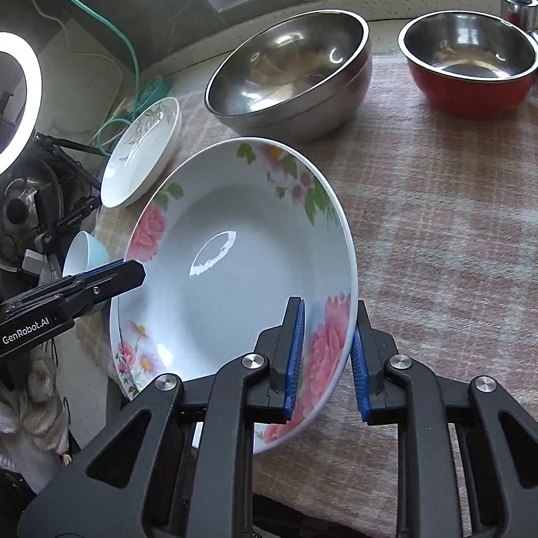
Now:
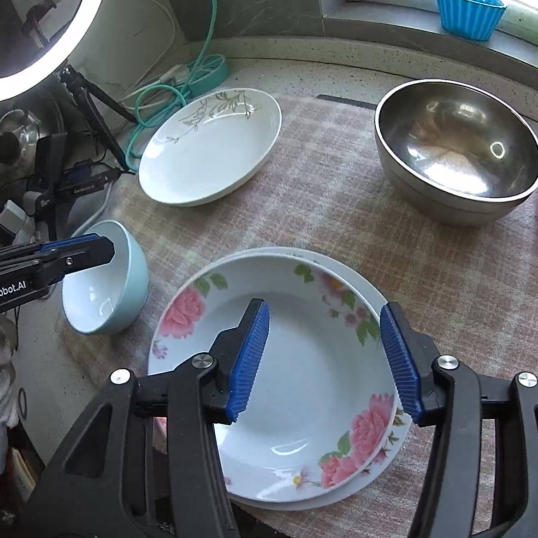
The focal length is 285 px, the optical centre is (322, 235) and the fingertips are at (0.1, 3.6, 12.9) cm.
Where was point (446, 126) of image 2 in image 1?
[282, 62]
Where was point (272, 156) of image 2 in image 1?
[180, 144]
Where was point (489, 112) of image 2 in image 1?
[308, 27]
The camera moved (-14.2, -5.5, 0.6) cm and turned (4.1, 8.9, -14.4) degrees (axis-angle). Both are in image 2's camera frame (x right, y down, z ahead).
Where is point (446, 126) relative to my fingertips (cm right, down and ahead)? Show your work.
Match in image 1: (282, 62)
Lens distortion: too large to triangulate
Depth ≈ 23.0 cm
Right of the camera ≈ 11.4 cm
Down from the camera ≈ -10.0 cm
Offset = (right, down, depth) - fingertips = (11.4, -10.0, 23.0) - (0.1, 3.6, 12.9) = (11.3, -13.6, 10.1) cm
Between the fingers? no
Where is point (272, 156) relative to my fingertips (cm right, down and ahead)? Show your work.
Match in image 1: (180, 144)
Lens distortion: too large to triangulate
Depth ≈ 29.5 cm
Right of the camera ≈ -5.3 cm
Down from the camera ≈ -8.5 cm
Offset = (right, down, depth) - fingertips = (-5.3, -8.5, 29.5) - (0.1, 3.6, 12.9) = (-5.4, -12.1, 16.6) cm
Between the fingers? no
